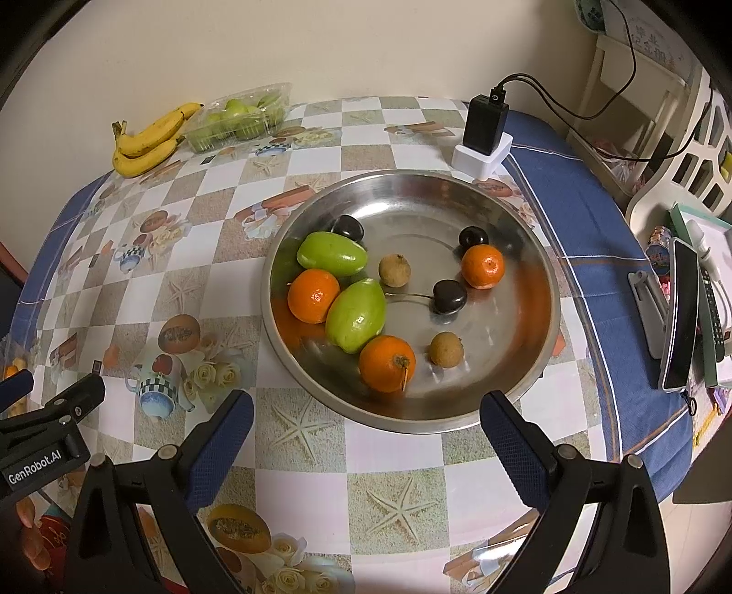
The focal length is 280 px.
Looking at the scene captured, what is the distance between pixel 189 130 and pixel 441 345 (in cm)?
48.6

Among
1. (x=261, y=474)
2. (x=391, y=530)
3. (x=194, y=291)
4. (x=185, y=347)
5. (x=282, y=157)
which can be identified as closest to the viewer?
(x=391, y=530)

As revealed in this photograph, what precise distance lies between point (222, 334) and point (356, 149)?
281 mm

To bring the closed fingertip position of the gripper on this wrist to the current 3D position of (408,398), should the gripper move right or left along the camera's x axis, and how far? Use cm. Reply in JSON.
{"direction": "right", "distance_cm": 3.0}

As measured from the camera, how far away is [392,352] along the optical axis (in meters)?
0.17

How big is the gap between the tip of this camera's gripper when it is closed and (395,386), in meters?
0.05

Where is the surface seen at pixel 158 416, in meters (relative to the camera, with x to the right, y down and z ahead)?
(-0.180, 0.090, 0.185)

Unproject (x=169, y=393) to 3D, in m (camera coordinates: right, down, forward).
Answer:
(-0.169, 0.069, 0.194)

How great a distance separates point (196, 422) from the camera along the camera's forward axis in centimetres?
18.4

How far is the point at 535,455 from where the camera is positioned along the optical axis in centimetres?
6.3

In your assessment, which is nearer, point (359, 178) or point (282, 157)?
point (359, 178)

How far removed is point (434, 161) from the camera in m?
0.31

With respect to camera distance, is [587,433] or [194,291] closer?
[587,433]

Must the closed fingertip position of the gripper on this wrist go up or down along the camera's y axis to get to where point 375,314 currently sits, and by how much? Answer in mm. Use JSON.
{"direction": "up", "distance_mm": 36}

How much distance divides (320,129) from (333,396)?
15.22 inches

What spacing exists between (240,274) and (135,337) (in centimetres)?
13.8

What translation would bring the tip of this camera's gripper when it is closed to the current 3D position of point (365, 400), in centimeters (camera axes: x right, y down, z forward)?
(-0.1, 2.0, 4.8)

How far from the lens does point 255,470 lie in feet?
0.55

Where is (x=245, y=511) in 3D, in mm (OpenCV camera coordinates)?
(-86, 143, 153)

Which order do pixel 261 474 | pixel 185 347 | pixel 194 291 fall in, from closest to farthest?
pixel 261 474 → pixel 185 347 → pixel 194 291

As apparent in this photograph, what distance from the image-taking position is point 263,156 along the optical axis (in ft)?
1.08

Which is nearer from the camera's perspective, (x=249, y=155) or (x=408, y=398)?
(x=408, y=398)

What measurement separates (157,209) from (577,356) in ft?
1.75

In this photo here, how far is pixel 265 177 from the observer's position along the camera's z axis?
30.6cm

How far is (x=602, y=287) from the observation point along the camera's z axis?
0.22 meters

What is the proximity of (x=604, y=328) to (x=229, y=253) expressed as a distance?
15.25 inches

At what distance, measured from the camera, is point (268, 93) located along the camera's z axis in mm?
372
